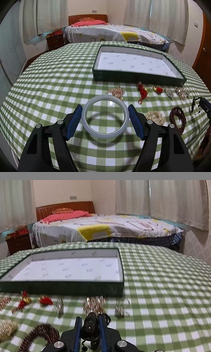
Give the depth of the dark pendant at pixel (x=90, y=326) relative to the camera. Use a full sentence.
From the look of it, the dark pendant at pixel (x=90, y=326) is 97 millimetres from the camera.
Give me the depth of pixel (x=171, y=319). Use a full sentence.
Relative to the camera, pixel (x=171, y=319) sits at a depth of 177 millimetres.
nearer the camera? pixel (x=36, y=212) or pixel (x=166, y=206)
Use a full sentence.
Pixel (x=36, y=212) and pixel (x=166, y=206) differ in depth, and the closer of them is pixel (x=166, y=206).
